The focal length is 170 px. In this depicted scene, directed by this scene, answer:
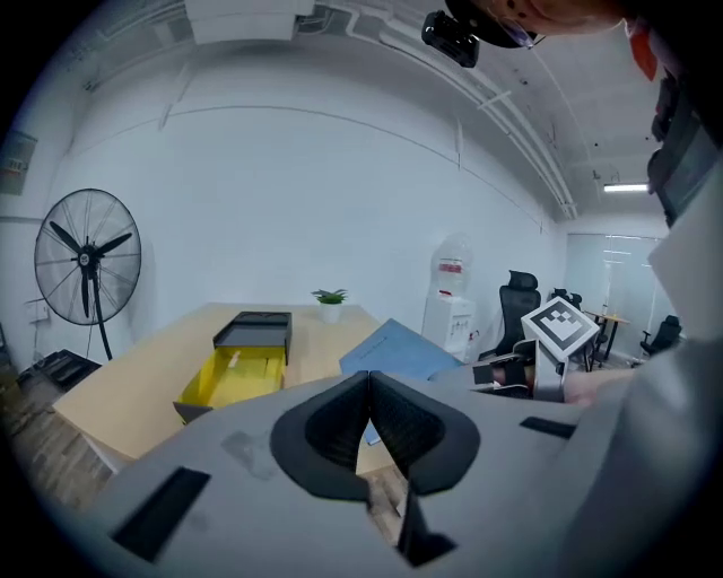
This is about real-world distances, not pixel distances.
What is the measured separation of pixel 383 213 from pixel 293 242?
0.645 m

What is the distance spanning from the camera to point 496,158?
1.532 meters

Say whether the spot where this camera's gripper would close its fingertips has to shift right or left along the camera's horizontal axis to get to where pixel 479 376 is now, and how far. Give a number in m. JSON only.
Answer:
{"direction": "right", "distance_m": 0.106}

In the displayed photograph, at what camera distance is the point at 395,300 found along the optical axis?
129.1cm

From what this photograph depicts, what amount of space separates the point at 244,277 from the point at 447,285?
141.3 cm

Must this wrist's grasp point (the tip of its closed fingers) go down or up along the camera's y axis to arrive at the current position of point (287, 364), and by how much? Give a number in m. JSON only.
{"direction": "down", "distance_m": 0.155}

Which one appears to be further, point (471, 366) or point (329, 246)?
point (329, 246)

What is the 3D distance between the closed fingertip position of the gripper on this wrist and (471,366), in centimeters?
11.9

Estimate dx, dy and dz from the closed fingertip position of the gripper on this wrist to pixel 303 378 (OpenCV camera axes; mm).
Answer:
(-159, 168, 266)

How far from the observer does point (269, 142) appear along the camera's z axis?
80.7cm

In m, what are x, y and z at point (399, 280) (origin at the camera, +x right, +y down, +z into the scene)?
(0.258, -0.059, 1.277)

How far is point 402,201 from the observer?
118.8 centimetres

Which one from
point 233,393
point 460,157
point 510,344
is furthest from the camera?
point 460,157

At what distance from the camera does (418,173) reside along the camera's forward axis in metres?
1.199

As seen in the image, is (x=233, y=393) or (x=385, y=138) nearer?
(x=233, y=393)

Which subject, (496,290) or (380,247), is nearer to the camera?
(380,247)

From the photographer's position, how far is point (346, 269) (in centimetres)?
112.5

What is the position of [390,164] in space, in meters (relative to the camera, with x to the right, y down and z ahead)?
(0.187, -0.932, 1.108)

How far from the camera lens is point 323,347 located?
1.795 feet

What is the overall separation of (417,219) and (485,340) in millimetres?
1743

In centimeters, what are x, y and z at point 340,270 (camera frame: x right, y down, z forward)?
(-16.3, -11.9, 111.3)

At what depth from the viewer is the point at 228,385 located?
0.292m

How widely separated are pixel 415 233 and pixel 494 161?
5.519 feet

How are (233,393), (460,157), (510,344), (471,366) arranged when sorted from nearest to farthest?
(471,366)
(233,393)
(510,344)
(460,157)

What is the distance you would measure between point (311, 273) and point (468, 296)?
59.51 inches

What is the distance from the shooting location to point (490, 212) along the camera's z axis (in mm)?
1573

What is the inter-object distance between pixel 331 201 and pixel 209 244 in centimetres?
80.8
